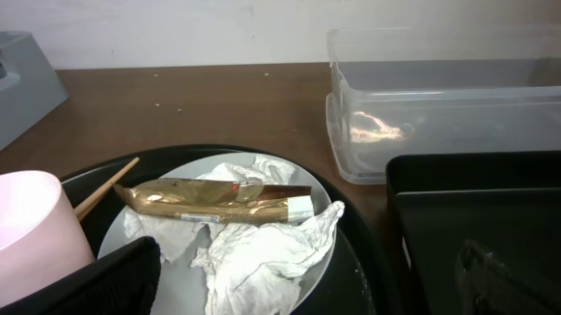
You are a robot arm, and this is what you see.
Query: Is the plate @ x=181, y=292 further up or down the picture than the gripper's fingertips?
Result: down
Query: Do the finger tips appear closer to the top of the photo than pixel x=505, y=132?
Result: no
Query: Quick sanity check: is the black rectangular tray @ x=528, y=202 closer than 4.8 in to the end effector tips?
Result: no
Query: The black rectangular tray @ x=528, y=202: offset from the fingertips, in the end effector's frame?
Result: right by 20.9 cm, down by 10.4 cm, forward by 17.3 cm
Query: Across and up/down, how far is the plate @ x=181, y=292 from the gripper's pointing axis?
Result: left by 9.3 cm, down by 12.6 cm
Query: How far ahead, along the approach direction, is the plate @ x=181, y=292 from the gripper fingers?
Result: about 9.0 cm
